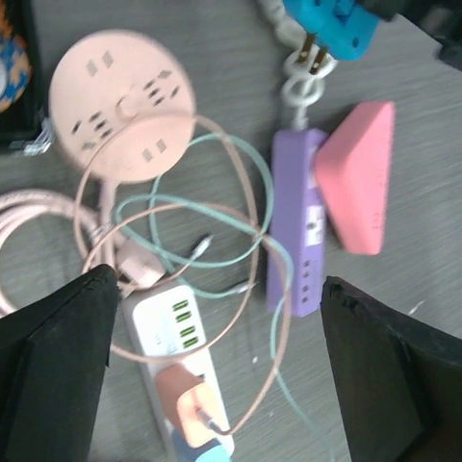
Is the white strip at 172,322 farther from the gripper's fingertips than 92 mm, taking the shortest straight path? Yep.
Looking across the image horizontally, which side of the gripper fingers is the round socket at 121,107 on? Left.
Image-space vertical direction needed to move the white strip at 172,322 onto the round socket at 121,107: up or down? Up.
